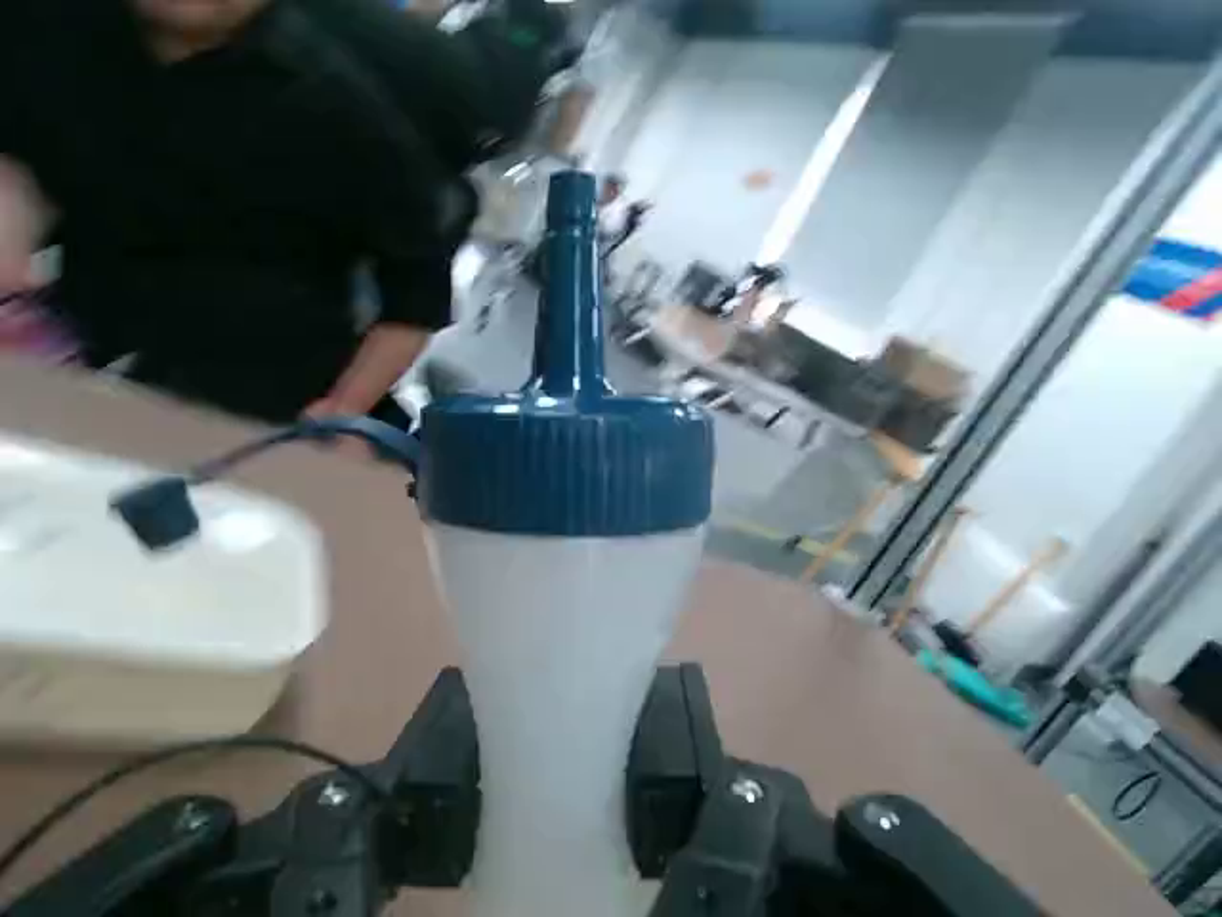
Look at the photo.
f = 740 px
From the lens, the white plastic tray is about 25.8 cm away.
